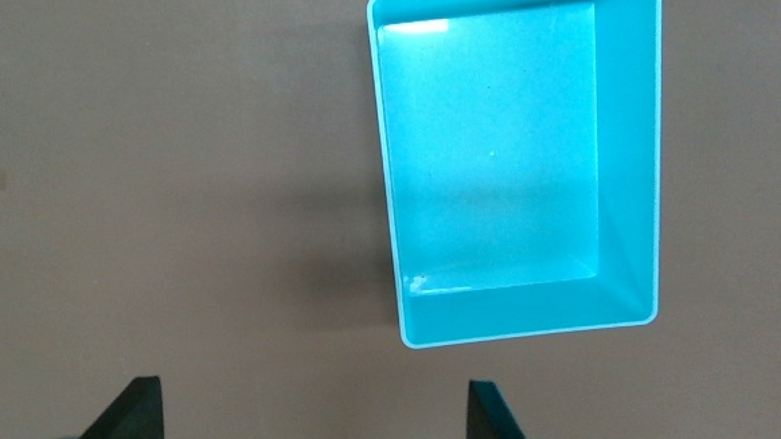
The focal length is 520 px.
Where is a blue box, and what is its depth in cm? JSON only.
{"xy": [519, 82], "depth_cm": 53.3}
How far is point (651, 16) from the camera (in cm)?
42.9
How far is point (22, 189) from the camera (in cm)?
56.1
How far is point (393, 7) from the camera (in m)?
0.467
